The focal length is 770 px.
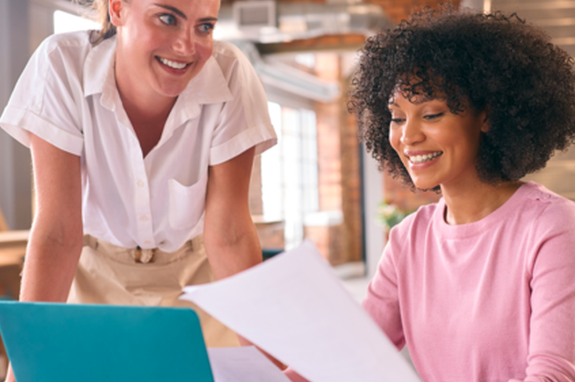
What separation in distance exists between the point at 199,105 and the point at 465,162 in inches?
21.5

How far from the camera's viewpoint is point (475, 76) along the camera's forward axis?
1334 mm

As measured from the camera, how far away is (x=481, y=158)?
4.33 feet

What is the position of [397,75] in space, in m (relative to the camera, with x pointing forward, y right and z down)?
(1.39, 0.20, -0.21)

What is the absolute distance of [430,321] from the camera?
126 cm

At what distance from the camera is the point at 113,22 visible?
1.51 m

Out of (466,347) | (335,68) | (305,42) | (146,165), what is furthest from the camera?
(335,68)

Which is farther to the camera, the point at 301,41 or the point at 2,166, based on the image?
the point at 301,41

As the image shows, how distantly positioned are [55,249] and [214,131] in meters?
0.38

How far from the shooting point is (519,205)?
124 cm

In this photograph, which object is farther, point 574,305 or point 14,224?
point 14,224

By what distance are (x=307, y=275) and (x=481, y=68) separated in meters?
0.88

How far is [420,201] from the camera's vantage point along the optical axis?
7.59m

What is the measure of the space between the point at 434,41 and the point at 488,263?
0.43 meters

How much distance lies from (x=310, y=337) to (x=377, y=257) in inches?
368

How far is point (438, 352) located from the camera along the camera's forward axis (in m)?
1.24

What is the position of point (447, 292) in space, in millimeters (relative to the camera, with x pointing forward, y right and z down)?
(1250, 262, 167)

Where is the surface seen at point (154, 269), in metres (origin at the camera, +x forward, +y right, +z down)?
(1.66, -0.28, 0.17)

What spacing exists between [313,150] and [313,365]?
33.6ft

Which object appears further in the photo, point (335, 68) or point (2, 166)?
point (335, 68)

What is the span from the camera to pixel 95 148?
158 cm

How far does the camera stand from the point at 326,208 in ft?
35.5

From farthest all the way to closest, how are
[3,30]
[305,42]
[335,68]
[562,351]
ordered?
[335,68] > [305,42] > [3,30] > [562,351]
